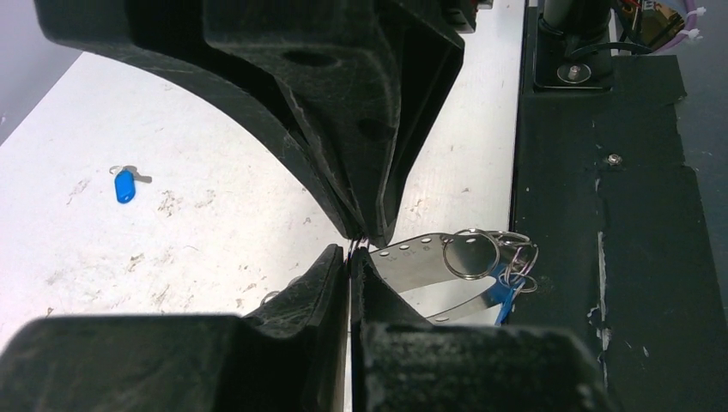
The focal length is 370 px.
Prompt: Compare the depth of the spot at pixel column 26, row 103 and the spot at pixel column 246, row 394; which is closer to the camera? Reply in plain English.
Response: Looking at the spot at pixel column 26, row 103 and the spot at pixel column 246, row 394, what sits nearer the lens is the spot at pixel column 246, row 394.

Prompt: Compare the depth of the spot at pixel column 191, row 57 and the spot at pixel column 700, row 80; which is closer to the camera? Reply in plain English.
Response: Looking at the spot at pixel column 191, row 57 and the spot at pixel column 700, row 80, what sits nearer the lens is the spot at pixel column 191, row 57.

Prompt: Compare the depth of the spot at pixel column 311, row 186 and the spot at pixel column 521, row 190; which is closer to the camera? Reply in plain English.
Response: Looking at the spot at pixel column 311, row 186 and the spot at pixel column 521, row 190, what sits nearer the lens is the spot at pixel column 311, row 186.

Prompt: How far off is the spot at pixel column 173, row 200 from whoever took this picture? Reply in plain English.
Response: The spot at pixel column 173, row 200 is at a depth of 40.7 centimeters.

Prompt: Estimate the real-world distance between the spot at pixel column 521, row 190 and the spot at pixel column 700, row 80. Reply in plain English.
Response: In the real scene, the spot at pixel column 521, row 190 and the spot at pixel column 700, row 80 are separated by 20.1 centimeters, point to point.

